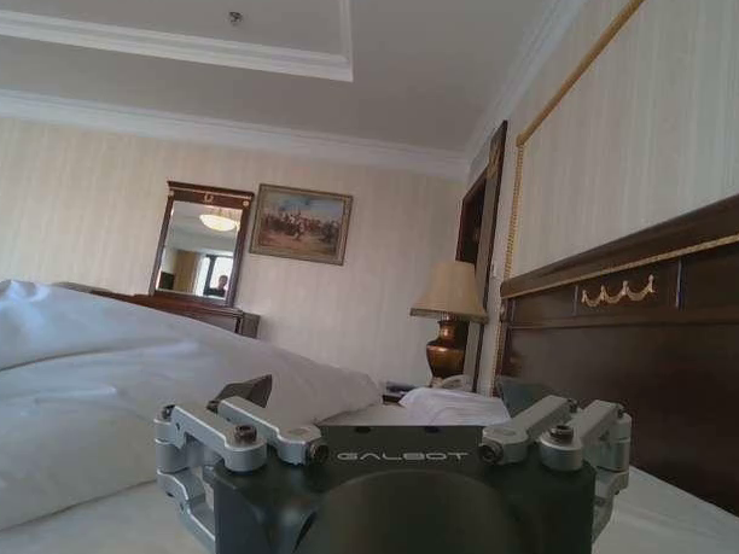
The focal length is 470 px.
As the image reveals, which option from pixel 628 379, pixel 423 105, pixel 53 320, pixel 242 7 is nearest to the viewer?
pixel 53 320

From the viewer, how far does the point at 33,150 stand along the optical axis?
3972mm

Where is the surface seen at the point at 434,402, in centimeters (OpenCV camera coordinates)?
(21.2, 41.3, 155.6)

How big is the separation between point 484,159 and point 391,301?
1.308m

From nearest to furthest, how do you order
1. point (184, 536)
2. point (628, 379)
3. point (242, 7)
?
point (184, 536) < point (628, 379) < point (242, 7)

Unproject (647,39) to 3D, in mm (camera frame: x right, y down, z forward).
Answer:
(765, -655, 1296)

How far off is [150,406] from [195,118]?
375.9 cm

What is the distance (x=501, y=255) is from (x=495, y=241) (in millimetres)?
202

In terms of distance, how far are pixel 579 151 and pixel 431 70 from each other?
147.2 centimetres

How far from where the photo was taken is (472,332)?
9.350 ft

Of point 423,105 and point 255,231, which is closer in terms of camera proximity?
point 423,105

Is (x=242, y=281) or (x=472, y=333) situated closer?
(x=472, y=333)

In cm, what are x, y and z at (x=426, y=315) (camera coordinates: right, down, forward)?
(31.7, 21.3, 262.3)

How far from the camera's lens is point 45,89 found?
3.833 meters

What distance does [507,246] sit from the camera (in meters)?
2.386

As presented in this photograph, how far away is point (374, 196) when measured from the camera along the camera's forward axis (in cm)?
395.9

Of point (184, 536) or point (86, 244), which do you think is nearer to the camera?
point (184, 536)

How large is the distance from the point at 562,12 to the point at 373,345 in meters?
2.582

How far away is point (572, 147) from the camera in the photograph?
5.708ft

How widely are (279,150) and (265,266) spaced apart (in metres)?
0.998

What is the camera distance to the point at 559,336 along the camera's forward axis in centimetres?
151.5

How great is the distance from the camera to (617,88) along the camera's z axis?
143.6 centimetres

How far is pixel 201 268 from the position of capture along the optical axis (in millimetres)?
3849
